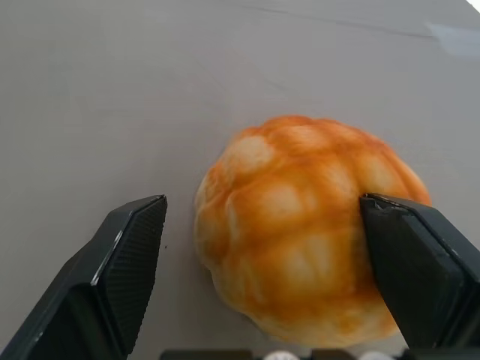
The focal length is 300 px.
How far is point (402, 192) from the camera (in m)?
0.093
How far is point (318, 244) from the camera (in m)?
0.080
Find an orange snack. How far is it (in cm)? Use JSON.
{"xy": [307, 259], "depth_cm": 7.9}
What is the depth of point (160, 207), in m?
0.090
